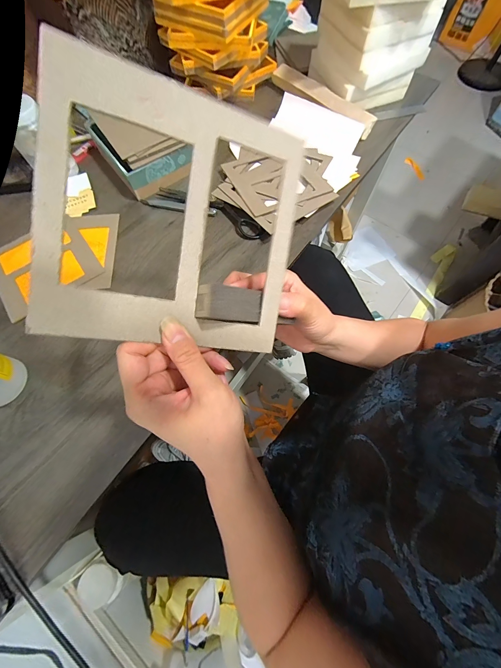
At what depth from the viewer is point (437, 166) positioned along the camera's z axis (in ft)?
5.28

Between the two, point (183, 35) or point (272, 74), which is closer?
point (183, 35)

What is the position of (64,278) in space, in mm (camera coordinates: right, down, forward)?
(-325, -97, 472)

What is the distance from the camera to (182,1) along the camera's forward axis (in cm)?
49.3

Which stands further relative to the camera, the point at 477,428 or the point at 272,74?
the point at 272,74

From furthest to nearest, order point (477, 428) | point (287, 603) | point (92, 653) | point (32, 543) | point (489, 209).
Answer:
point (489, 209)
point (92, 653)
point (32, 543)
point (287, 603)
point (477, 428)

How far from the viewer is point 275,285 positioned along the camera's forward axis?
0.22 metres

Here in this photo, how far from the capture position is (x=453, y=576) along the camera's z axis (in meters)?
0.15

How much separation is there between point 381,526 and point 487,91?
282.5 cm

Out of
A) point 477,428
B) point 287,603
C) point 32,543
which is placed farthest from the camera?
point 32,543

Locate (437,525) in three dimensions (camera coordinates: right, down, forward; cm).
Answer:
(12.1, 12.4, 17.5)

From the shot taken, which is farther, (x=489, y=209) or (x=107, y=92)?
(x=489, y=209)

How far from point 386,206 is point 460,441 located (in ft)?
5.40

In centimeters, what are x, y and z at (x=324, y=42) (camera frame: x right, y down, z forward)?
(16.3, -64.6, 59.9)

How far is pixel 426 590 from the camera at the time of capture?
16.0 centimetres

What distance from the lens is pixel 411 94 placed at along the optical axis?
0.66m

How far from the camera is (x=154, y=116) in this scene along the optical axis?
6.77 inches

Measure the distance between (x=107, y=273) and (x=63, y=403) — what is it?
228 millimetres

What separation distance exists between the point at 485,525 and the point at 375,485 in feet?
0.28

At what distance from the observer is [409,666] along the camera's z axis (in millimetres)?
148

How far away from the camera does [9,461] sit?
1.231 feet

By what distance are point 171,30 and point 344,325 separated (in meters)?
0.70

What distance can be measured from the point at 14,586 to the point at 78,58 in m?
0.51
